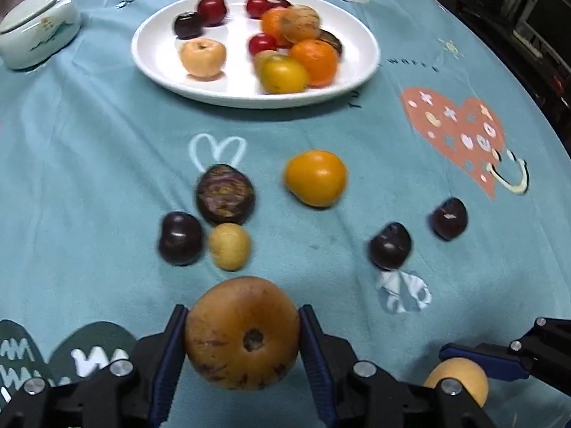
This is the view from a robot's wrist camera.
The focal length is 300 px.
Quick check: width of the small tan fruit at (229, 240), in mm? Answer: 24 millimeters wide.
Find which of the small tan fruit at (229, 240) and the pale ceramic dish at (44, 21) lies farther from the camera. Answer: I think the pale ceramic dish.
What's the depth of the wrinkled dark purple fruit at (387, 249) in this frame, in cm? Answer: It's 17.5 centimeters away.
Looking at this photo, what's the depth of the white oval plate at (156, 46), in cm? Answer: Depth: 27.1 centimeters.
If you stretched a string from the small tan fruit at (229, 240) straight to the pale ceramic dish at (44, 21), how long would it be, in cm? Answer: Around 38.6 centimeters, point to point.
